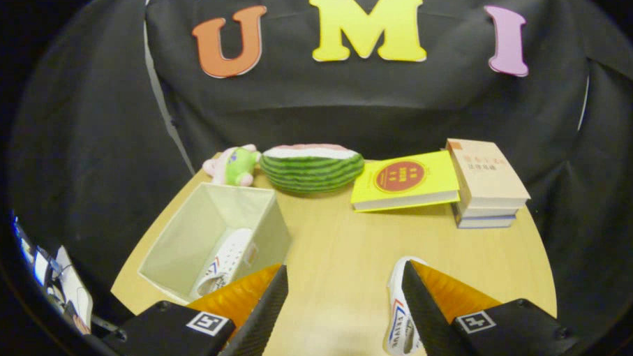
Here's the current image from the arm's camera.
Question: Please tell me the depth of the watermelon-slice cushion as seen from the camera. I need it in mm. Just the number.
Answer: 549

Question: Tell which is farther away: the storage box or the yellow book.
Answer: yellow book

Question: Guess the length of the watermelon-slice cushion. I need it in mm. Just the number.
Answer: 277

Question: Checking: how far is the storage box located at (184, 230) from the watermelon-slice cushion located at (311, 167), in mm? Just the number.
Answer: 349

